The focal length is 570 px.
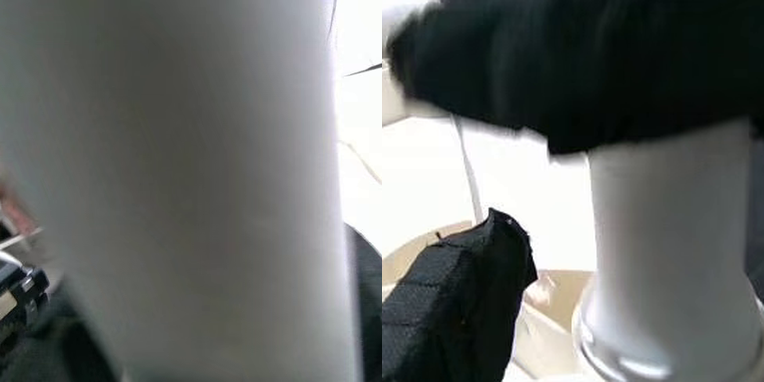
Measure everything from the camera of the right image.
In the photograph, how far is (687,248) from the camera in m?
0.131

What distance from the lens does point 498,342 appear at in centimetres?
9.0

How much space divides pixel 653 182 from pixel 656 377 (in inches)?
2.18

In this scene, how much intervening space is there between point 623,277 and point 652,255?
0.041 feet

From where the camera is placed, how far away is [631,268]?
139 millimetres

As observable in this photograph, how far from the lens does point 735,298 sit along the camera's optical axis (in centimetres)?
14.4

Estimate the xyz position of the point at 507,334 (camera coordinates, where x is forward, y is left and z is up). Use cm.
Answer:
(9.3, 1.0, -2.3)

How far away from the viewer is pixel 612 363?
0.153 metres

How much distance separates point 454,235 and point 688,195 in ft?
0.182

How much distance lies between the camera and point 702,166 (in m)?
0.120

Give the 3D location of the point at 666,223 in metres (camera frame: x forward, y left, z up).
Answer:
(0.128, -0.022, -0.008)

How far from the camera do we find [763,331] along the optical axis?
0.520ft

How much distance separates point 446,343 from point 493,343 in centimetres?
1.6

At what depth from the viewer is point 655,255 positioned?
134mm

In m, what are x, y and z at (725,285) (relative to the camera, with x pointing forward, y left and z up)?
(0.140, -0.039, -0.024)

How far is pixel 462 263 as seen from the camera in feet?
0.265
